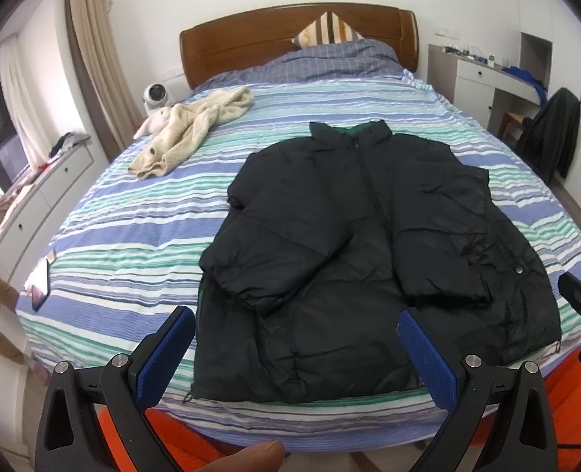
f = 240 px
Input: the black puffer jacket near (368, 247) further from lens than the cream garment near (192, 133)
(Y/N)
Output: N.
Input: please estimate depth for the striped bed near (133, 255)
Roughly is fine.
Output: Around 16 inches.
Input: Between the point at (325, 317) and the point at (425, 74), which is further from where the shot was taken?
Output: The point at (425, 74).
Input: Looking at this photo, would you say the point at (331, 165) is nearer to the camera than the point at (322, 237)? (Y/N)
Output: N.
Input: State how much farther from the camera the point at (297, 72) is than the point at (437, 272). Roughly is fine.
Output: Around 42 inches.
Input: Give me the direct distance from the striped bed near (133, 255) to the point at (425, 74). Roughly is fine.
Output: Around 95 inches.
Input: Where along the depth axis is the point at (326, 132), counting from the camera? Roughly is fine.
Output: Around 23 inches.
Input: Between the black puffer jacket near (368, 247) and the cream garment near (192, 133), what's the distance? Roughly is fine.
Output: Around 27 inches.
